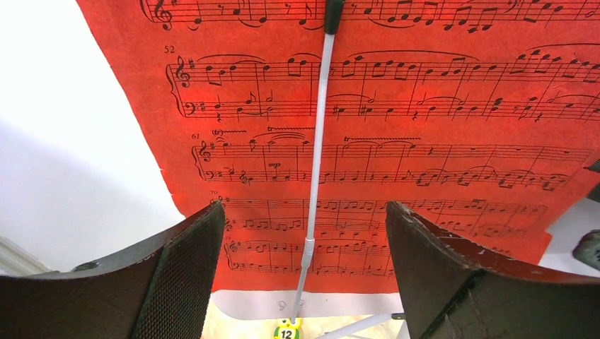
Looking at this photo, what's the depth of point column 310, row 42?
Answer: 10.5 cm.
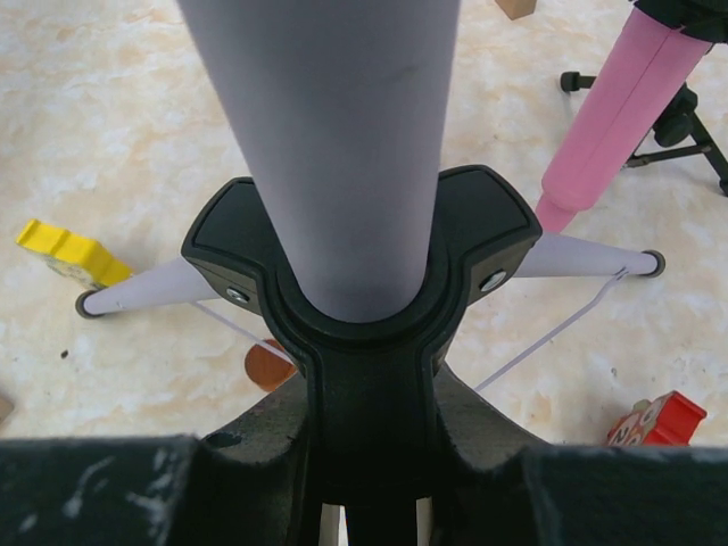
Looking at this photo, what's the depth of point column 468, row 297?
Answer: 10.3 cm.
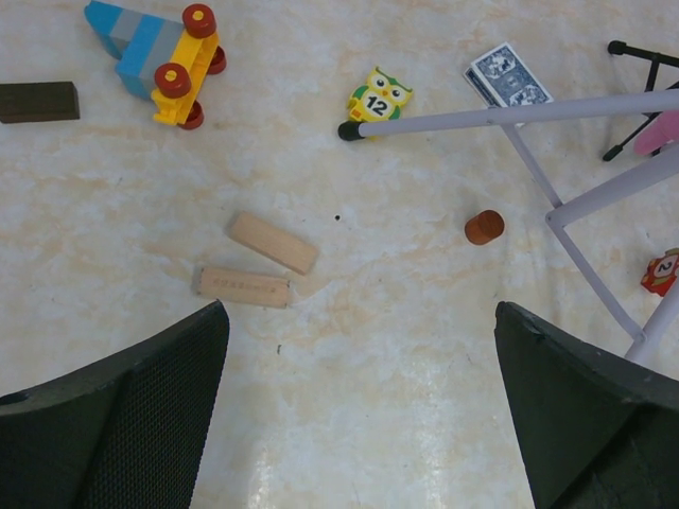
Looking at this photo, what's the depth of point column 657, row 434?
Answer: 6.5 cm.
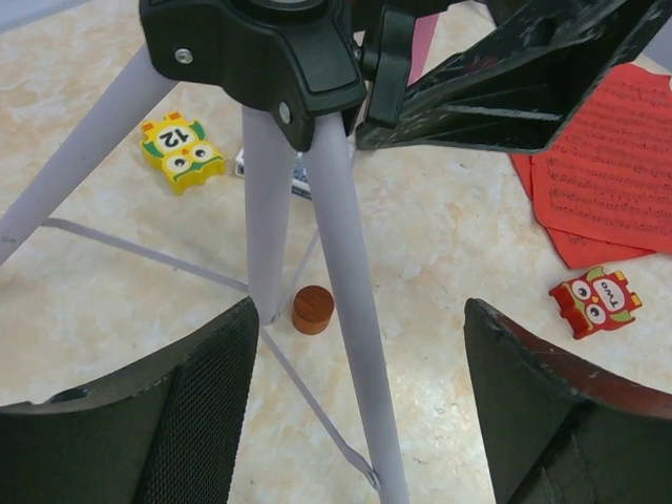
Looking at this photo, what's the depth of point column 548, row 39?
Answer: 12.9 cm.
